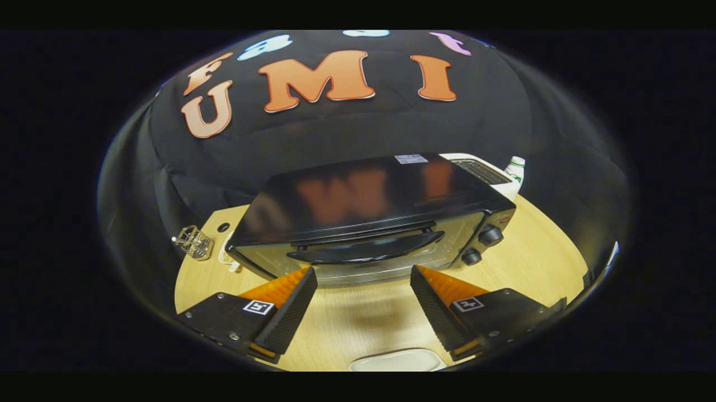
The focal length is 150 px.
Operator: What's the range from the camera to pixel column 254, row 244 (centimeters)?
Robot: 17.2 centimetres.
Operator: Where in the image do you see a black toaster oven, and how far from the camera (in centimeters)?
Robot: column 369, row 218, 15.8 centimetres
